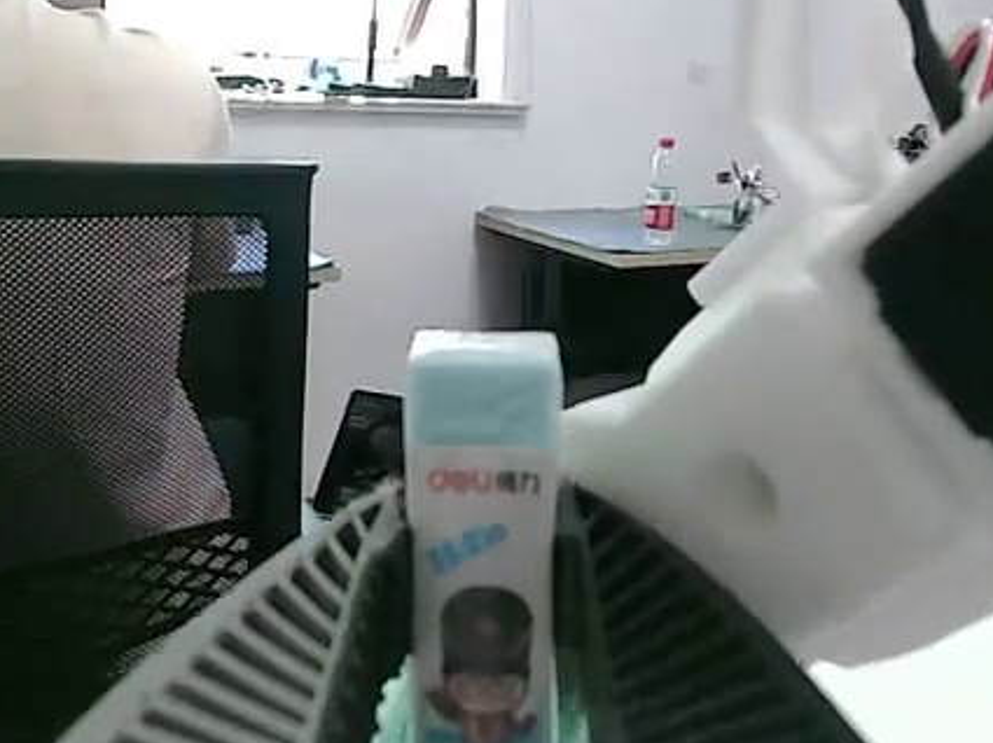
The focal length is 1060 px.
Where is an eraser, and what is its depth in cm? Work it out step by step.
Location: (482, 391)
Endpoints: (414, 595), (550, 595)
Span in pixels = 550 - 414 = 136 px
Actual span ≈ 1.6 cm
Distance from the camera = focal length × actual span / span in pixels = 1060 × 1.6 / 136 = 12.5 cm
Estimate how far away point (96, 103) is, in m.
0.74
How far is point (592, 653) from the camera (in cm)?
10.3
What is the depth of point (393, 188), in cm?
251.7
